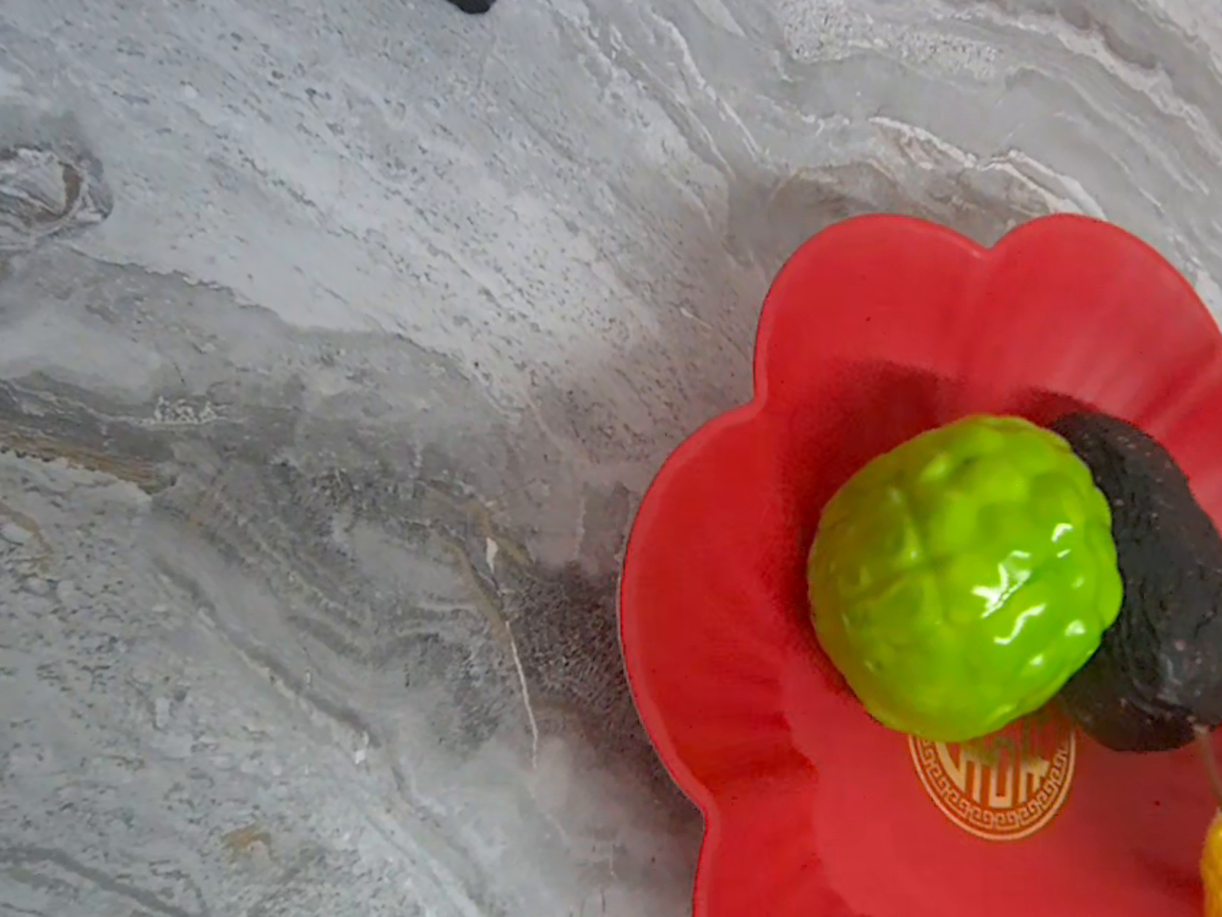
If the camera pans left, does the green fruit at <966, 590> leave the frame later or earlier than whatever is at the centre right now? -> earlier
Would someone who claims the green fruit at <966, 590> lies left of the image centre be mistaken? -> yes
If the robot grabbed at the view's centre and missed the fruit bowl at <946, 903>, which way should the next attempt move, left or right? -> right
